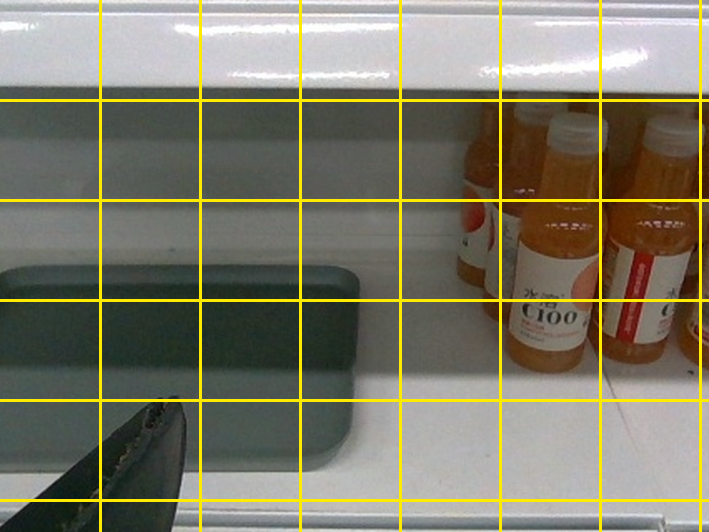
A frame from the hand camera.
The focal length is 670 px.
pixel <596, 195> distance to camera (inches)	18.3
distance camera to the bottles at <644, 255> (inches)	18.5
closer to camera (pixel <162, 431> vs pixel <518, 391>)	pixel <162, 431>
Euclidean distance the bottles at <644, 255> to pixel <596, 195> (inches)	2.2
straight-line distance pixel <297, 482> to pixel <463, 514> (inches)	4.1
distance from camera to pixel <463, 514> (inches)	15.6
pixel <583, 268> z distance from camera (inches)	18.3
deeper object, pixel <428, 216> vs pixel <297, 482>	pixel <428, 216>
